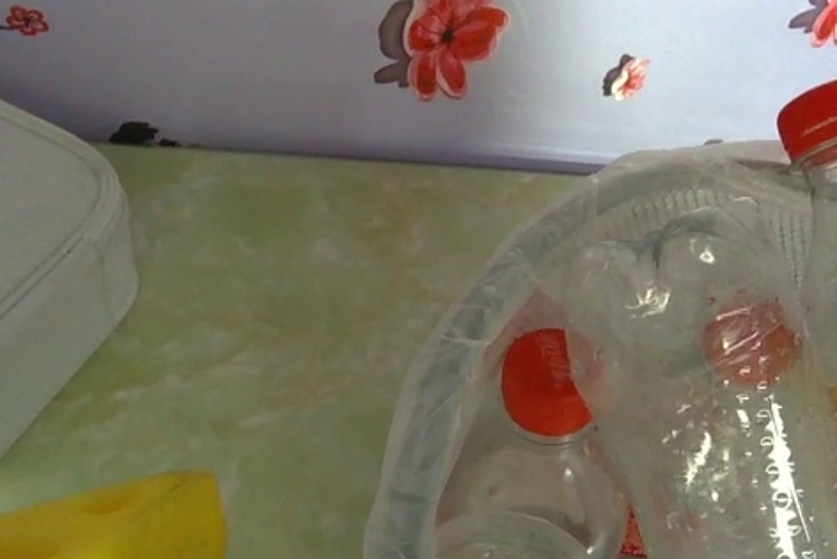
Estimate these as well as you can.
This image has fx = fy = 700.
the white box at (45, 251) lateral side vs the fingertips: Left.
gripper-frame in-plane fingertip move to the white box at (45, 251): 23 centimetres left, then 8 centimetres down.
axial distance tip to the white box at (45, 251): 20 centimetres.
